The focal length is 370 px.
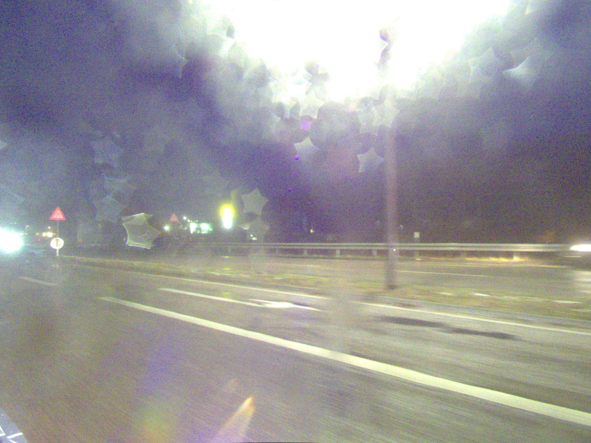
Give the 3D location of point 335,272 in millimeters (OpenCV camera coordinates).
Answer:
(1274, 1623, 12007)

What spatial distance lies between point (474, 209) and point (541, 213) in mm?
3997

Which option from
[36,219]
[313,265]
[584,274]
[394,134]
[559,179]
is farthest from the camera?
[36,219]

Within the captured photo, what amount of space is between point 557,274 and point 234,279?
916 centimetres

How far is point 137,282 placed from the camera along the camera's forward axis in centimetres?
1031

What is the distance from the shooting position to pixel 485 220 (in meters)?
21.6

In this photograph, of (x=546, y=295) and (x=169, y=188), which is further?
(x=169, y=188)

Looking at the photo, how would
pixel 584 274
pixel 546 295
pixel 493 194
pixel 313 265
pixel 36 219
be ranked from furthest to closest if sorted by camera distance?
1. pixel 493 194
2. pixel 36 219
3. pixel 313 265
4. pixel 584 274
5. pixel 546 295

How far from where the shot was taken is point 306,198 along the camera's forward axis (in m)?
50.3

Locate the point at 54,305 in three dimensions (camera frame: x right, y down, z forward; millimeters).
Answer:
(-13930, 4728, 20613)

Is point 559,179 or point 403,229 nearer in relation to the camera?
point 559,179

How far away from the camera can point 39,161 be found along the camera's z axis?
20472mm

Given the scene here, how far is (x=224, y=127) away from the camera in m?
2.30

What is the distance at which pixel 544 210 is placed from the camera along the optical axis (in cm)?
1947

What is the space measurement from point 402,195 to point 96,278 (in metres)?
9.32

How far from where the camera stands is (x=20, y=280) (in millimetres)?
10802

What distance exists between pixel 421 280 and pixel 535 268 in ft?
18.4

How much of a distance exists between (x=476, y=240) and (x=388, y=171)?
1318 centimetres

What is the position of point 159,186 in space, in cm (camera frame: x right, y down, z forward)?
(-1016, -257, 2695)

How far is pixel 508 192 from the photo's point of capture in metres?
58.4

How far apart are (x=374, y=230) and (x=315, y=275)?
13483mm

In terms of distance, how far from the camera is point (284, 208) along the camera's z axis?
1635 inches

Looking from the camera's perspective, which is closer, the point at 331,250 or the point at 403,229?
the point at 331,250
